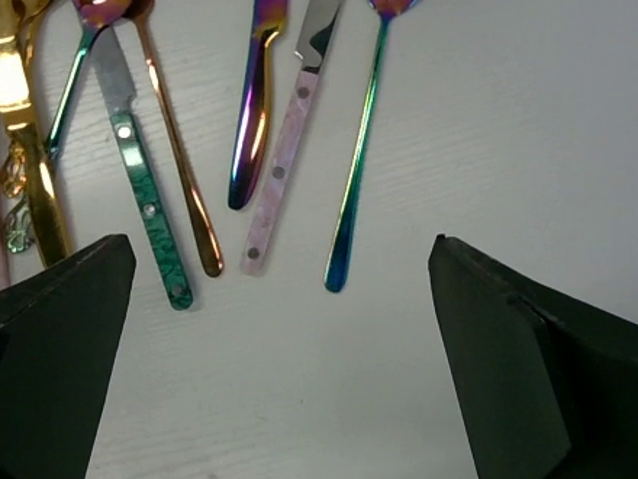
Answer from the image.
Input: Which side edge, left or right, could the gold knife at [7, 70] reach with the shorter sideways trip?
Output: Left
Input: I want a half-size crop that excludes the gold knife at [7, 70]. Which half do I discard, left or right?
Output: Left
